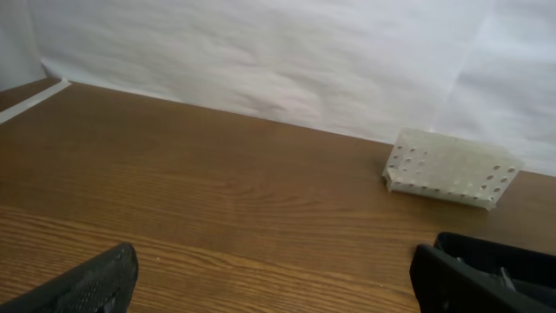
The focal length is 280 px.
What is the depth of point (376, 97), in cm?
59.0
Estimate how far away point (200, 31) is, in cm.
55.6
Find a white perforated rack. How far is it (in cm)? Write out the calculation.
Pixel: (456, 169)
Edge pixels: (447, 199), (459, 138)
Size in the image = sqrt((459 - 447)^2 + (199 - 138)^2) = 62 px
True size ≈ 10.5 cm
Distance = focal length * true size / size in the image = 280 * 10.5 / 62 = 47.4 cm
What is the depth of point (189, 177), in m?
0.418
